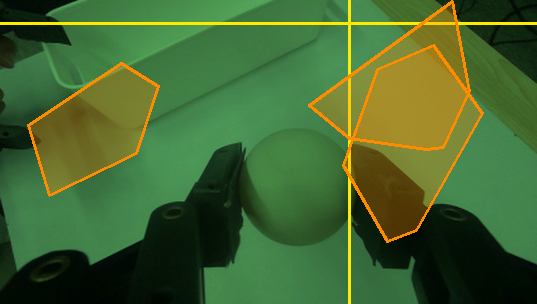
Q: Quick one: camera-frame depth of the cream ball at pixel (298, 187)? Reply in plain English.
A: It's 84 mm away.
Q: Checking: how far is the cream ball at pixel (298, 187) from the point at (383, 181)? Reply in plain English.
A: Around 25 mm, point to point.
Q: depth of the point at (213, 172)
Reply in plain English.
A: I'd estimate 86 mm.
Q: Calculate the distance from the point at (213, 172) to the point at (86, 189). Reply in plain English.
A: 269 mm
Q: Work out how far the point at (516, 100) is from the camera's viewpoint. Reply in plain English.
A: It's about 332 mm away.
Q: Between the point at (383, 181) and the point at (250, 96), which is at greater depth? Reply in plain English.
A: The farther one is the point at (250, 96).
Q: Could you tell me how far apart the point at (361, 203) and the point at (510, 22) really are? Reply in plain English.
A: Just about 1578 mm.
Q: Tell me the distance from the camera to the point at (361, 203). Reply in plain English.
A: The point at (361, 203) sits about 87 mm away.
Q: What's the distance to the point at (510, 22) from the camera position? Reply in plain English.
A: Looks like 1165 mm.
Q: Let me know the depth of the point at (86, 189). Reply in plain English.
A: Estimated at 288 mm.
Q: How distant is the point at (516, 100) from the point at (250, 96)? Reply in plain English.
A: Roughly 323 mm in a straight line.
